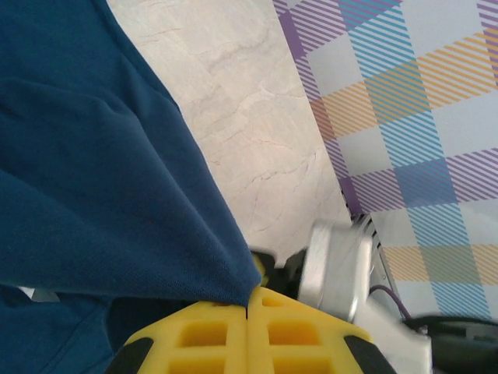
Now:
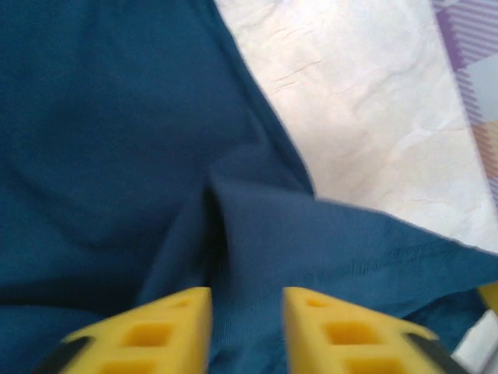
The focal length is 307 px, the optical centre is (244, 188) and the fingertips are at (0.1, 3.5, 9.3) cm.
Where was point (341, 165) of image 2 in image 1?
[199, 106]
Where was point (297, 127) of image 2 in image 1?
[161, 73]
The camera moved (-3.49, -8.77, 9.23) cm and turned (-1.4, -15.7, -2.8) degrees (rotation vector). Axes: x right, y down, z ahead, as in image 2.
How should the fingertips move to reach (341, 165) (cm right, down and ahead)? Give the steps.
Same point in image 1: (199, 106)
Lens distortion: small
With the camera's turn undone = (199, 106) rotated by (1.4, 15.7, 2.8) degrees = (288, 98)
Shift in y = 98 − 165 = -67 px
Pixels from centre = 98 − 188 = -90 px
Depth = (focal length × move down − pixels from centre × move ahead) ÷ shift = (307 × (-8.77) − (-90) × 9.23) ÷ (-67) = (-2692.39 − (-830.7)) ÷ (-67) = -1861.69 ÷ (-67) = 27.8 cm
Right of the camera = (x − centre x) × depth ÷ focal length = (341 − 244) × 27.8 ÷ 307 = 8.8 cm
Down from the camera = (y − centre y) × depth ÷ focal length = (165 − 188) × 27.8 ÷ 307 = -2.1 cm
From the fingertips = (right, down, depth) − fingertips = (8.8, -2.1, 27.8) − (0.1, 3.5, 9.3) = (8.7, -5.6, 18.5) cm
Between the fingers? no
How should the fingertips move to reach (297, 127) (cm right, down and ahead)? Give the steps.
Same point in image 1: (161, 73)
Lens distortion: small
With the camera's turn undone = (161, 73) rotated by (1.4, 15.7, 2.8) degrees = (252, 66)
Shift in y = 66 − 127 = -61 px
Pixels from centre = 66 − 188 = -122 px
Depth = (focal length × move down − pixels from centre × move ahead) ÷ shift = (307 × (-8.77) − (-122) × 9.23) ÷ (-61) = (-2692.39 − (-1126.06)) ÷ (-61) = -1566.33 ÷ (-61) = 25.7 cm
Right of the camera = (x − centre x) × depth ÷ focal length = (297 − 244) × 25.7 ÷ 307 = 4.4 cm
Down from the camera = (y − centre y) × depth ÷ focal length = (127 − 188) × 25.7 ÷ 307 = -5.1 cm
From the fingertips = (right, down, depth) − fingertips = (4.4, -5.1, 25.7) − (0.1, 3.5, 9.3) = (4.3, -8.6, 16.4) cm
Between the fingers? no
